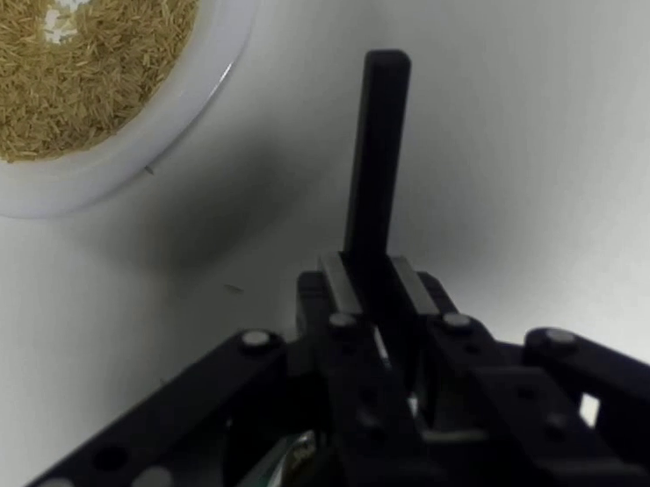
[INFO] the surface at [617, 104] / the surface at [129, 360] distance: 27 cm
[INFO] the surface at [359, 60] z-depth: 32 cm
[INFO] Euclidean the surface at [394, 272]–the surface at [353, 327]: 4 cm
[INFO] nearer of the surface at [129, 360] and the surface at [394, 272]: the surface at [394, 272]
[INFO] farther from viewpoint the surface at [641, 300] vs the surface at [353, 327]: the surface at [641, 300]
